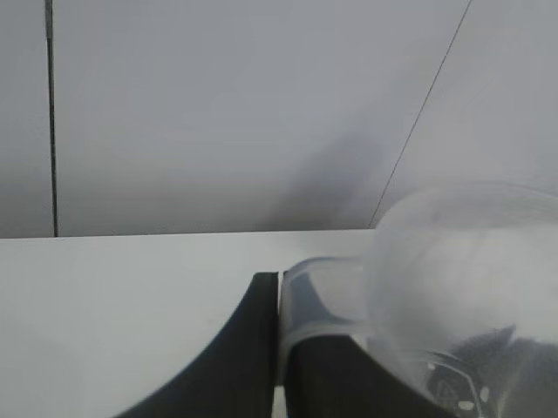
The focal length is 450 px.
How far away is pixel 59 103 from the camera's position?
412mm

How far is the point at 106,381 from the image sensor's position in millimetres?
303

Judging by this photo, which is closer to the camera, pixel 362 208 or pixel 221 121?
pixel 221 121

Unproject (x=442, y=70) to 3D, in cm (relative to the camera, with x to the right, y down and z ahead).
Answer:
(18.7, -15.0, 53.6)

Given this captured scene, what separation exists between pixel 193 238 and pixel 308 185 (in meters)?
0.180

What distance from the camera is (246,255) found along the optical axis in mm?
455

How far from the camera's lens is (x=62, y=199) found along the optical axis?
47.2 cm

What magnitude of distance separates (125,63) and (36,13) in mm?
77

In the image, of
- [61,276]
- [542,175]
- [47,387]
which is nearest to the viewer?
[47,387]

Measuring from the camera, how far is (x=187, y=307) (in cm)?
37.6

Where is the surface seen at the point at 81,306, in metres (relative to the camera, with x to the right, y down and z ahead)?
(-0.157, 0.085, 0.351)

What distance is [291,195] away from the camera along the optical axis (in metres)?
0.577

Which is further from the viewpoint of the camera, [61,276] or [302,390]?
[61,276]

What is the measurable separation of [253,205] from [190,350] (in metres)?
0.250

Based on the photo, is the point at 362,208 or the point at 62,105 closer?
the point at 62,105

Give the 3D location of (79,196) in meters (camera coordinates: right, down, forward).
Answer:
(-0.215, -0.001, 0.476)

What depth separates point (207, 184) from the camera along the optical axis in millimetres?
523

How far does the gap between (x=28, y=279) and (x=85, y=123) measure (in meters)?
0.153

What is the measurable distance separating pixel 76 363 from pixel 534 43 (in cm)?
59.5

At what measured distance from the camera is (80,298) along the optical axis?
358 millimetres

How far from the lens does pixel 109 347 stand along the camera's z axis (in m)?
0.327

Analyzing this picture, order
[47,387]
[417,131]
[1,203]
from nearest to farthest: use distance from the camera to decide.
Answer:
[47,387] → [1,203] → [417,131]

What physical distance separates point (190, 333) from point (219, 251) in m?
0.110
